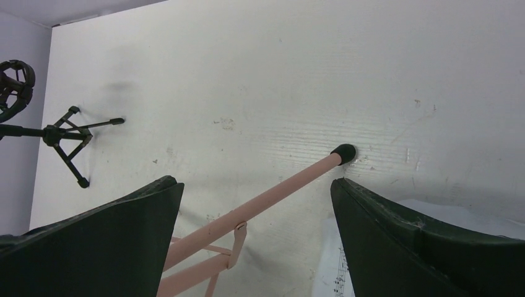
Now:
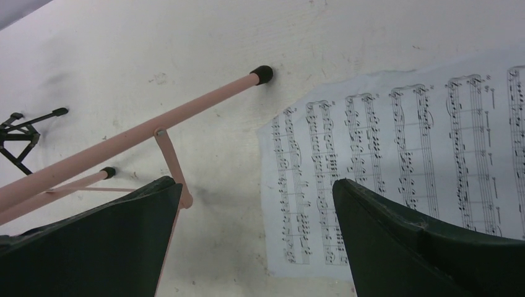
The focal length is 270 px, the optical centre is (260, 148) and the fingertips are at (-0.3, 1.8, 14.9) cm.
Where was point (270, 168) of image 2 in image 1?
[331, 264]
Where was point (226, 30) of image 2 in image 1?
[311, 98]
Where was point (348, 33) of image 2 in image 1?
[453, 151]
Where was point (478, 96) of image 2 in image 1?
out of view
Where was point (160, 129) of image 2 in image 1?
[242, 225]
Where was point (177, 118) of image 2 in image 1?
[259, 209]
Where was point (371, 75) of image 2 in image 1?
[471, 207]
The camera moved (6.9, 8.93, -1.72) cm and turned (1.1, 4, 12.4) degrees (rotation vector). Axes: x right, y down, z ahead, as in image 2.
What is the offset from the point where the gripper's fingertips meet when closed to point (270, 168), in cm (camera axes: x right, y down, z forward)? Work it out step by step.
Match in image 1: (331, 264)
Lens distortion: small
Without the rotation = (331, 264) rotated by (-1.1, -4, -12.4) degrees = (335, 252)
Shift in y = 252 - 168 = 84 px
Pixels from centre = 252 - 148 = 104 px
Depth = (focal length * move down - pixels from centre * move ahead) / shift = (270 * 8.93 - 104 * (-1.72)) / 84 = (2411.1 - (-178.88)) / 84 = 2589.98 / 84 = 30.8 cm
Right of the camera = (x - centre x) * depth / focal length = (270 - 260) * 30.8 / 270 = 1.1 cm
Down from the camera = (y - centre y) * depth / focal length = (168 - 148) * 30.8 / 270 = 2.3 cm
From the fingertips = (right, down, depth) - fingertips = (1.1, 2.3, 30.8) - (-0.3, 1.8, 14.9) = (1.4, 0.5, 15.9) cm
Between the fingers? no
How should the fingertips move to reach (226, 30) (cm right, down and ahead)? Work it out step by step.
Match in image 1: (311, 98)
Lens distortion: small
Without the rotation = (311, 98) rotated by (-1.1, -4, -12.4) degrees = (281, 96)
Shift in y = 96 - 30 = 66 px
Pixels from centre = 96 - 148 = -52 px
Depth = (focal length * move down - pixels from centre * move ahead) / shift = (270 * 8.93 - (-52) * (-1.72)) / 66 = (2411.1 - 89.44) / 66 = 2321.66 / 66 = 35.2 cm
Right of the camera = (x - centre x) * depth / focal length = (226 - 260) * 35.2 / 270 = -4.4 cm
Down from the camera = (y - centre y) * depth / focal length = (30 - 148) * 35.2 / 270 = -15.4 cm
From the fingertips = (right, down, depth) - fingertips = (-4.4, -15.4, 35.2) - (-0.3, 1.8, 14.9) = (-4.1, -17.2, 20.3) cm
Between the fingers? no
